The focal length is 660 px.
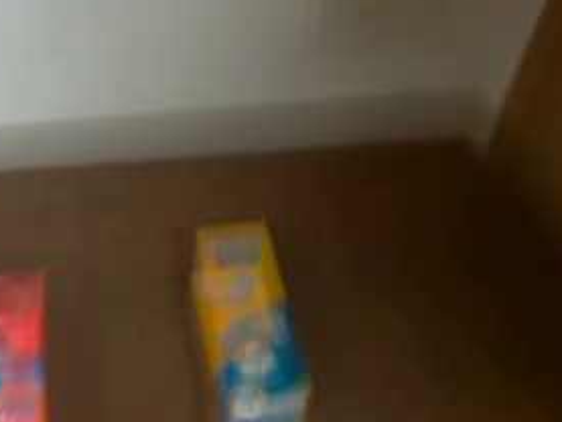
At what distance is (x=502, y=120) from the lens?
76.6cm

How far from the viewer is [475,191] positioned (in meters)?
0.700

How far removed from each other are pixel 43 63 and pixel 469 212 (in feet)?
1.425

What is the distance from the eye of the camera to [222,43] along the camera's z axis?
59.9 cm

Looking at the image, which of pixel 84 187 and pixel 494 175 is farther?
pixel 494 175

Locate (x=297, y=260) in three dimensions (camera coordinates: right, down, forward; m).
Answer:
(0.014, 0.044, 0.595)

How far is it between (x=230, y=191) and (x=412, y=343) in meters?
0.222

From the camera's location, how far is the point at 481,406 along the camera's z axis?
1.721 feet

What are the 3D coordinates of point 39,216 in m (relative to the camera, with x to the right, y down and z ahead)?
(-0.216, 0.004, 0.581)

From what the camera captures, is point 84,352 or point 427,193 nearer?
point 84,352

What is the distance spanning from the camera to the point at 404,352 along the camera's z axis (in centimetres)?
54.7

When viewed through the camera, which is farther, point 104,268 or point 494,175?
point 494,175

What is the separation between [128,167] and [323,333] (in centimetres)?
25.3

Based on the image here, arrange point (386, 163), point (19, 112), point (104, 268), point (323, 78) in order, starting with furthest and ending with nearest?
1. point (386, 163)
2. point (323, 78)
3. point (19, 112)
4. point (104, 268)

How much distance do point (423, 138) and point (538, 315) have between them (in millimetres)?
241

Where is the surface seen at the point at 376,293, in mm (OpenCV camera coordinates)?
(83, 71, 584)

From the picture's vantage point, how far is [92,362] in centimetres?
49.4

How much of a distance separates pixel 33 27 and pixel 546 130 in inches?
20.35

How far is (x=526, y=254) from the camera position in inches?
25.54

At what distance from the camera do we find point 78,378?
48.3 cm

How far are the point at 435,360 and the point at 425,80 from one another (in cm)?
30.7

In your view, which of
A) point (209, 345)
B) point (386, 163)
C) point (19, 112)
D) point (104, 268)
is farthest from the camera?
point (386, 163)

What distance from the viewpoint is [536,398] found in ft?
1.762
